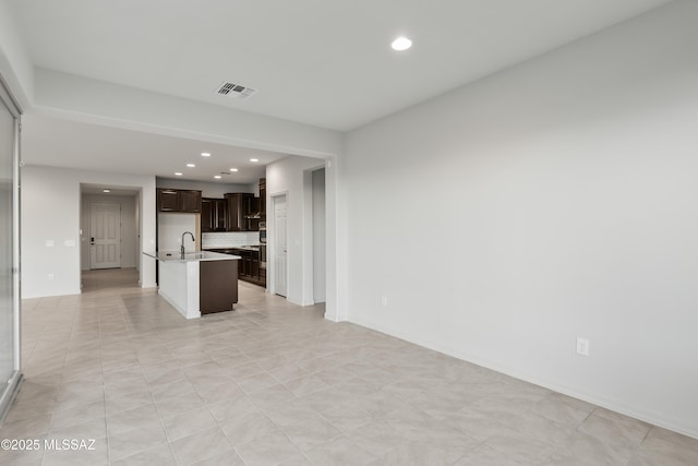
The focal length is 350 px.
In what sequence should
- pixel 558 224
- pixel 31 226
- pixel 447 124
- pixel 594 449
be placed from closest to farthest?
pixel 594 449 < pixel 558 224 < pixel 447 124 < pixel 31 226

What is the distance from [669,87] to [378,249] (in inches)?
122

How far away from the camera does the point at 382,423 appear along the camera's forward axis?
2418 mm

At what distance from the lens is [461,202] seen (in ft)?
11.8

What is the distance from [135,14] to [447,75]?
8.35 ft

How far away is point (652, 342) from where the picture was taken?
94.7 inches

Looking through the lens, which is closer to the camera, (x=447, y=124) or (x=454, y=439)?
(x=454, y=439)

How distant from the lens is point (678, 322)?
7.57ft

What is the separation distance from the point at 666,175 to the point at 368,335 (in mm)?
3282

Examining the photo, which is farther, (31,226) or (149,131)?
(31,226)

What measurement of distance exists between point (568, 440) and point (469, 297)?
58.4 inches

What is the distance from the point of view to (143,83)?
339 centimetres

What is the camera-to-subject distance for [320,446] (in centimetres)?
216

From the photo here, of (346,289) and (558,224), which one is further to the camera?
(346,289)

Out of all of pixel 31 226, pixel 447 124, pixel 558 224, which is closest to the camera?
pixel 558 224

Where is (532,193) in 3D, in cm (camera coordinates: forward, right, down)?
(303, 157, -34)

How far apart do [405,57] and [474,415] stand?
2.85 metres

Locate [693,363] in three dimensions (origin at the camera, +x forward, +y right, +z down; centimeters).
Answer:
(226, 219, 83)

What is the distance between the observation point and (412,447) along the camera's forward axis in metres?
2.15

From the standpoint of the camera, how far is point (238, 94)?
369cm

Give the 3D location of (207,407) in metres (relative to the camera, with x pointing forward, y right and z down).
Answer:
(2.65, -1.06, 1.31)

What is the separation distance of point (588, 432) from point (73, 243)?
9268 millimetres

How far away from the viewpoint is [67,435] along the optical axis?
7.53 ft
